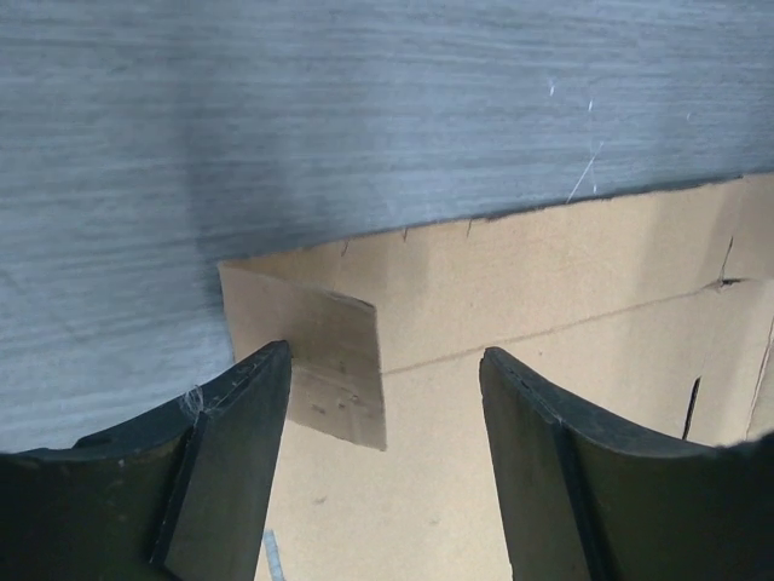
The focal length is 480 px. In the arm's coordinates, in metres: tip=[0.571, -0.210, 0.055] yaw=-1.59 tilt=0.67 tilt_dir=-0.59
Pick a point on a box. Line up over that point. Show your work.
Box: pixel (635, 299)
Going straight down, the gripper lands at: (380, 346)
Error right in the image: about 0.150 m
Error up in the image: about -0.015 m (measured in the arm's xy plane; from this camera angle, the point appears above the landing spot)
Image right, in the arm's axes = (cos(yaw), sin(yaw)) = (cos(-1.59), sin(-1.59)) = (-0.019, -1.000)
Image up, in the arm's axes = (-sin(yaw), cos(yaw)) = (1.000, -0.019)
Move = error right * image right + error up * image up = 0.150 * (-0.019, -1.000) + (-0.015) * (1.000, -0.019) = (-0.018, -0.150) m
New position = tip + move = (0.571, -0.210) + (-0.018, -0.150) = (0.553, -0.360) m
Length of the move = sqrt((-0.018)^2 + (-0.150)^2) = 0.151 m
Already lined up (within 0.02 m)? 0.151 >= 0.02, so no
